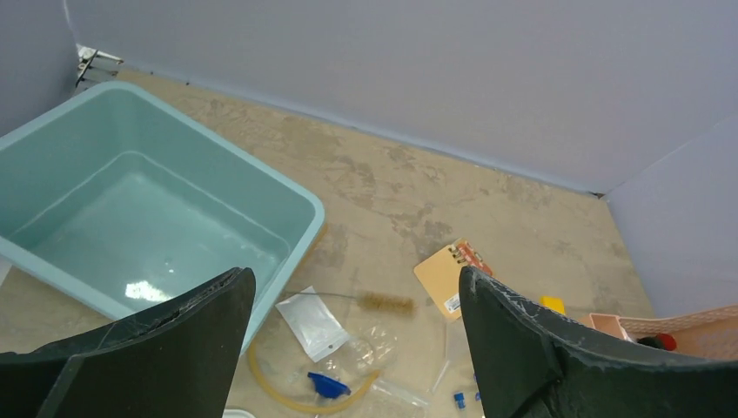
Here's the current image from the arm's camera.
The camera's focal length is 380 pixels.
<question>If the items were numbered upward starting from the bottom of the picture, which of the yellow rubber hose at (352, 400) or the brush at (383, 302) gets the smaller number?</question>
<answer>The yellow rubber hose</answer>
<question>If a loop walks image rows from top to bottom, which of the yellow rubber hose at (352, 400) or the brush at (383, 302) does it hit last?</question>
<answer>The yellow rubber hose</answer>
